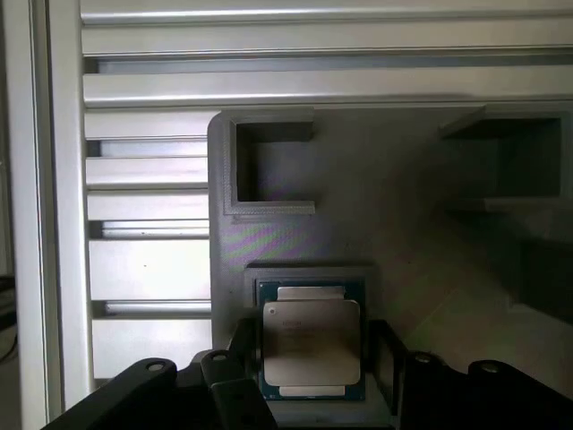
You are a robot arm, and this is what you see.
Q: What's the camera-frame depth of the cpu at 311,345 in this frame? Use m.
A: 0.149
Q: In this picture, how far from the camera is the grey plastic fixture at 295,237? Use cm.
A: 16.3
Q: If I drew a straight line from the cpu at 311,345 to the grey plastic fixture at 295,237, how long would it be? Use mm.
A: 47
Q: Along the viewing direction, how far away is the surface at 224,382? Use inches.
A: 3.5
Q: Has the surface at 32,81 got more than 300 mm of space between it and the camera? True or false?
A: false
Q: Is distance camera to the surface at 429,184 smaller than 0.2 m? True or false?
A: true
